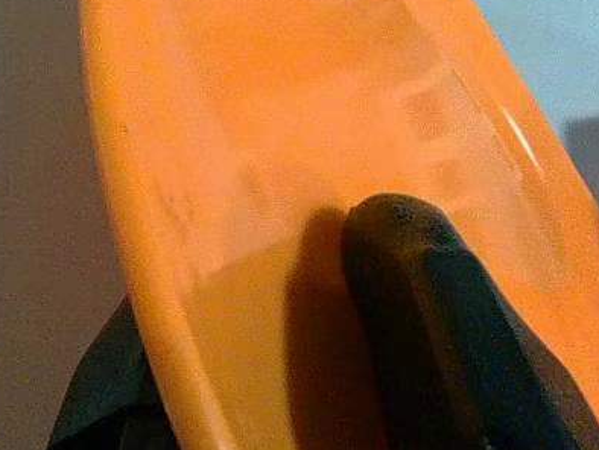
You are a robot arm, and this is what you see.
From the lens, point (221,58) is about 10.2 centimeters away.
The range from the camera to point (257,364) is 7.5 centimeters.
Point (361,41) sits 14.8 centimeters from the camera.
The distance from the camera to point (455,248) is 8.0 centimeters.
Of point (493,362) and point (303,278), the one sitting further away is point (303,278).
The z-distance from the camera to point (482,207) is 16.9 centimeters.
